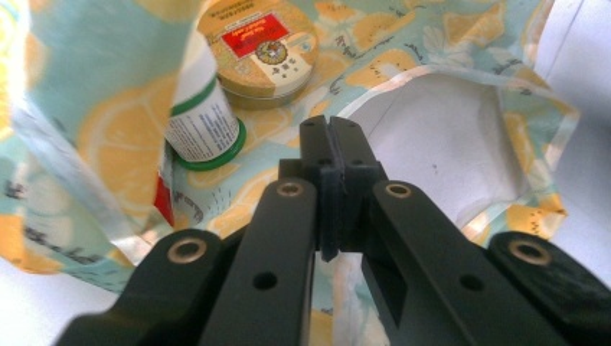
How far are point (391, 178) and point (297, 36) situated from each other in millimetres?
104

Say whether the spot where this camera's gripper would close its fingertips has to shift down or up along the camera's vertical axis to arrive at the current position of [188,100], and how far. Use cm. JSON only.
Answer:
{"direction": "up", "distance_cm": 2.5}

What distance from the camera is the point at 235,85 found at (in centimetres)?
17.5

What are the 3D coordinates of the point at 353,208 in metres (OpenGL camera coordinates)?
(0.013, -0.009, -0.084)

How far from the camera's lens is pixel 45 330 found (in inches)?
5.19

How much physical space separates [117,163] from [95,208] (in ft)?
0.054

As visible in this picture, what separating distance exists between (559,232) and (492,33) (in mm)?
147

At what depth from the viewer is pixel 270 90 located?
17.7cm

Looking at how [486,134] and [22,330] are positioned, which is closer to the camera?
[22,330]

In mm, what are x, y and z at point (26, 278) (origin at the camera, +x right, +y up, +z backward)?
(-122, -46, -136)

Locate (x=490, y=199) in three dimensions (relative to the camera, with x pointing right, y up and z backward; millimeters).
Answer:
(121, -17, -203)

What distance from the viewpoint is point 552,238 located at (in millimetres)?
206

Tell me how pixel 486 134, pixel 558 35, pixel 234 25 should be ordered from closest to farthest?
pixel 234 25 → pixel 486 134 → pixel 558 35

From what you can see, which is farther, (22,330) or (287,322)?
(22,330)

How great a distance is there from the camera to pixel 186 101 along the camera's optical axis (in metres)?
0.127

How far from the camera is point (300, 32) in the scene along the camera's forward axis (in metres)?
0.194

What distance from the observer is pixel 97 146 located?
0.286 feet

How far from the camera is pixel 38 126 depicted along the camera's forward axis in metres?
0.079

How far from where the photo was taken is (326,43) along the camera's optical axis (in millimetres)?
217

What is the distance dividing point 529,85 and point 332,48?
0.135 metres

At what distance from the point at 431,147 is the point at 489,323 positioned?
18.1cm

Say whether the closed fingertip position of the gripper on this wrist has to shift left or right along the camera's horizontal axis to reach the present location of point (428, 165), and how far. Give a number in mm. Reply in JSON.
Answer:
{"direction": "right", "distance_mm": 75}

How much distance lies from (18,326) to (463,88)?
28.2 cm

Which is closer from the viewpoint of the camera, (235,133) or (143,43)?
(143,43)

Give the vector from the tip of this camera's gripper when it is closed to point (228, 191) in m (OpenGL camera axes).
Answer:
(-0.044, -0.014, -0.053)

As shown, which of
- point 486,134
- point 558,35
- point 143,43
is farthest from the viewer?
point 558,35

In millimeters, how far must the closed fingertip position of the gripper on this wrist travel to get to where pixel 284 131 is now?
80
